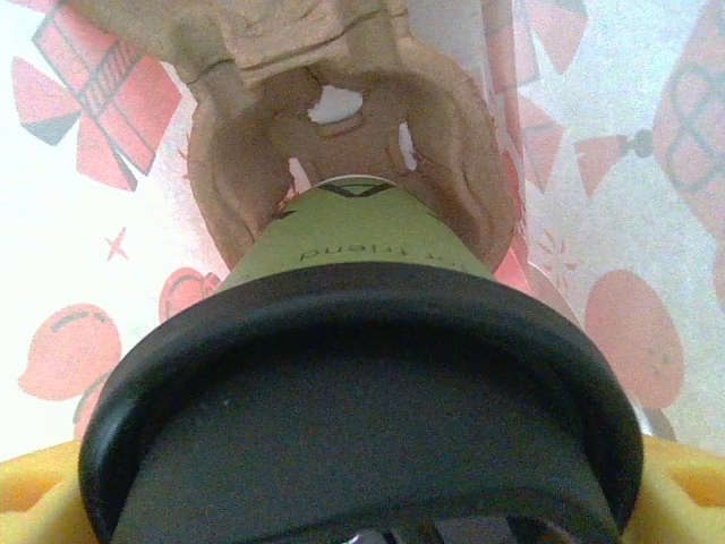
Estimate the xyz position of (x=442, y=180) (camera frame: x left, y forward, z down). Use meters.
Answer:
(-0.029, 0.160, -0.034)

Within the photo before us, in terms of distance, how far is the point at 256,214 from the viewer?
165 millimetres

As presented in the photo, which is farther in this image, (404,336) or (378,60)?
(378,60)

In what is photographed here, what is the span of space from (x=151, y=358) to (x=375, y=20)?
4.56 inches

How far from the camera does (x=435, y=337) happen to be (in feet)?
0.20

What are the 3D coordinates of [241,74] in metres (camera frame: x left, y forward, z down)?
(0.037, 0.136, -0.062)

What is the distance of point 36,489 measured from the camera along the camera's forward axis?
0.07 metres

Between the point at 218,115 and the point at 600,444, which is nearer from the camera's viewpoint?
the point at 600,444

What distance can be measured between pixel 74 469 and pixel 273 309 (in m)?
0.05

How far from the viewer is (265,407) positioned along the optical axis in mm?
57

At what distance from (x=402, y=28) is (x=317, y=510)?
0.13m

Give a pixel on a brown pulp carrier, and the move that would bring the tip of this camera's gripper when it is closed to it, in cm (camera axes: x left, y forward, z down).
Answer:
(341, 101), offset (0.8, 5.7, -9.4)

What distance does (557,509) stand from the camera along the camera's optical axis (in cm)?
5.7

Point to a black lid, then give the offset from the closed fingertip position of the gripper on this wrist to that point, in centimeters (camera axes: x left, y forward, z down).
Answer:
[363,387], offset (0.1, -3.7, -2.1)

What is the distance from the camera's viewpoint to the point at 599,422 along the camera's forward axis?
0.232ft

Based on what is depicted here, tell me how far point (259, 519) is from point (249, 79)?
0.13 m

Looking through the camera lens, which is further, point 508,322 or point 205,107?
point 205,107

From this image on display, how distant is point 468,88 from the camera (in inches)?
5.49

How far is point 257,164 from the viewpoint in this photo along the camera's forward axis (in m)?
0.16

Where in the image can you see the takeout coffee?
[363,244]
